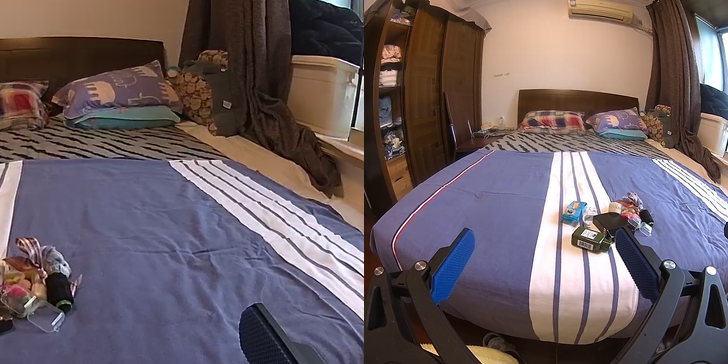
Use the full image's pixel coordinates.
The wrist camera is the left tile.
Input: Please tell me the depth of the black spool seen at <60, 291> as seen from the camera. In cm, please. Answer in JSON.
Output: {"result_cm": 36.5}
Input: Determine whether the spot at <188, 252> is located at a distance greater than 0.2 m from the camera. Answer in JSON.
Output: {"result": true}
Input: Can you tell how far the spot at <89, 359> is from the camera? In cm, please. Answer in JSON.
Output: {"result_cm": 29.6}
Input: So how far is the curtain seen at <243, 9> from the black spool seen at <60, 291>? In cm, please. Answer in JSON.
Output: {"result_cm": 153.5}
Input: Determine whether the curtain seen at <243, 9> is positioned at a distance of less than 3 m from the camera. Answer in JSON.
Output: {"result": true}
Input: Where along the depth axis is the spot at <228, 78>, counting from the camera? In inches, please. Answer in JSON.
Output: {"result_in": 67.8}
